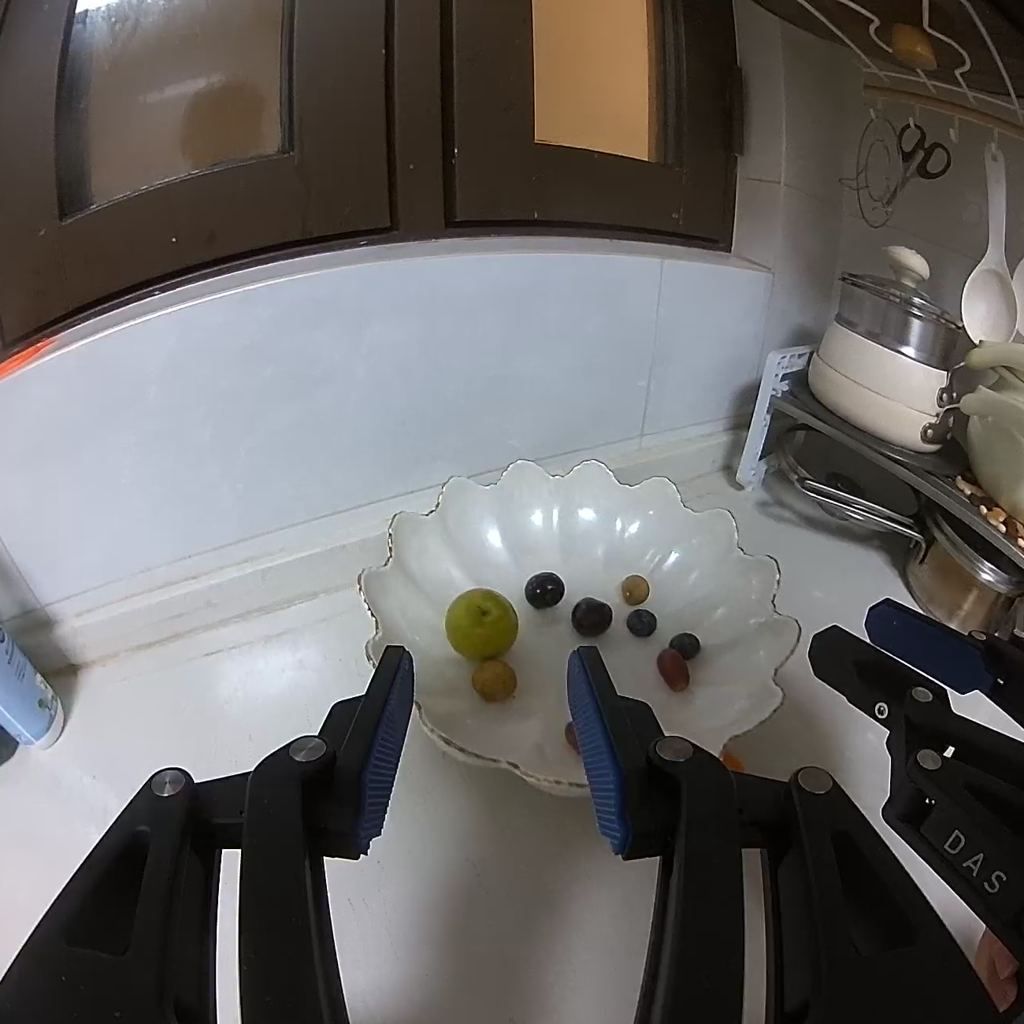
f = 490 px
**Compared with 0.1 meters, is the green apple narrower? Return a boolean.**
True

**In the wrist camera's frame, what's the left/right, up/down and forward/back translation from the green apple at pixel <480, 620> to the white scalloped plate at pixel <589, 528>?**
Right 0.091 meters, then up 0.059 meters, then forward 0.103 meters

